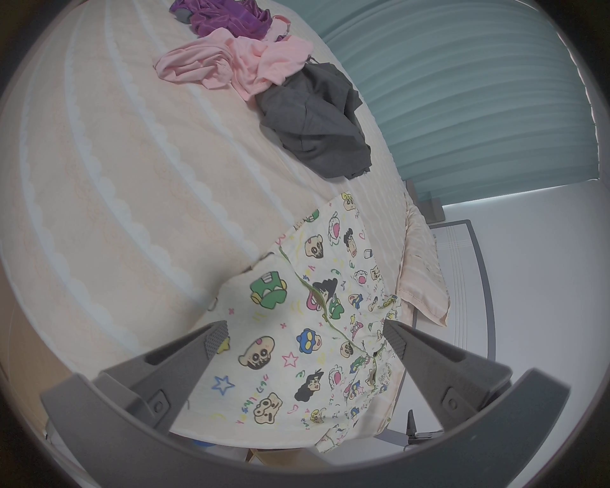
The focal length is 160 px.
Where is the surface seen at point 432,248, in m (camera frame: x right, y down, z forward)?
(0.831, 0.027, 0.901)

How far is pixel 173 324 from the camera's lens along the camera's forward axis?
117 millimetres

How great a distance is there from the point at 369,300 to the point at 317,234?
226mm

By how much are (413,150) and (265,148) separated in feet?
4.793

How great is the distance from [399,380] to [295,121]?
975 mm

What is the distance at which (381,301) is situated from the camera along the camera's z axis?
42.8cm

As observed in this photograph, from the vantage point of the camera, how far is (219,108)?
0.553 feet

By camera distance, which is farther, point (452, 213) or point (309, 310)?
point (452, 213)

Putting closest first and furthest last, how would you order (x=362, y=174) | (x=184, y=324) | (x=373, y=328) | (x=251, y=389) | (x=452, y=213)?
1. (x=184, y=324)
2. (x=251, y=389)
3. (x=373, y=328)
4. (x=362, y=174)
5. (x=452, y=213)

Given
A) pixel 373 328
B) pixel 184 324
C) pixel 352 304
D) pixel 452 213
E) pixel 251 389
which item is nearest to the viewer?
pixel 184 324

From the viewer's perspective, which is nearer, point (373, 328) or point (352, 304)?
point (352, 304)

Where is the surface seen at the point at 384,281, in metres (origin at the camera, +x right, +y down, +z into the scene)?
(0.251, 0.117, 0.476)

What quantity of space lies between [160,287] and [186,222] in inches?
2.62

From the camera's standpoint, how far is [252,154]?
20.3 cm

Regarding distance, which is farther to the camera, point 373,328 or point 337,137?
point 373,328

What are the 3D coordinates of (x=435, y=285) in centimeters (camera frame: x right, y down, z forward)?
(61.5, 19.6, 63.5)

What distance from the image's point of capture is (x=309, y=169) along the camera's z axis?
0.288 meters

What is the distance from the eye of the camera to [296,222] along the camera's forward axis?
24.6cm

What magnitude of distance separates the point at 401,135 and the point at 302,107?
1.368 m

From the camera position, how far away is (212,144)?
163mm

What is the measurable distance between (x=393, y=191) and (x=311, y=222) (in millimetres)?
703

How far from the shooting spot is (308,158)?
10.38 inches

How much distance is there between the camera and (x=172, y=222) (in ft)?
0.428
